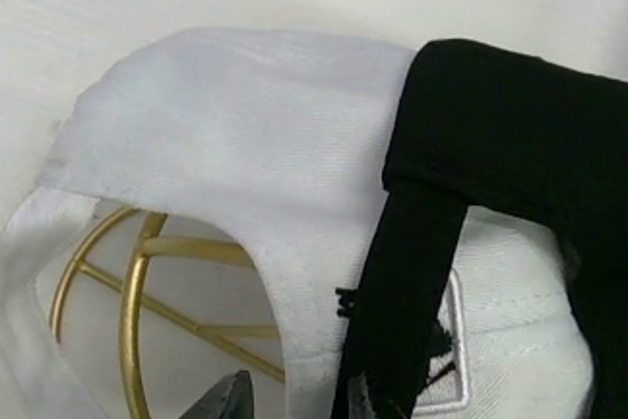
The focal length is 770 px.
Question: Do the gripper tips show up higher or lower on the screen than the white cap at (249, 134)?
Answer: lower

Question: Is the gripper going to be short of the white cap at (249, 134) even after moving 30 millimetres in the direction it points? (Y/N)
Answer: Y

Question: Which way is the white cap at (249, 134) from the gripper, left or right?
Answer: left

